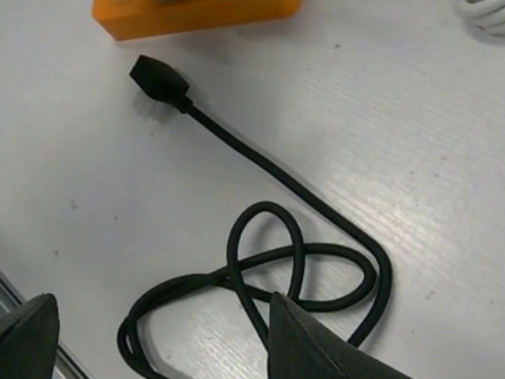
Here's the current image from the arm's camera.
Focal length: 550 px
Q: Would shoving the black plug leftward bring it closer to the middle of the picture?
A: No
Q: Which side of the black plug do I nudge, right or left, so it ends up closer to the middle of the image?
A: Left
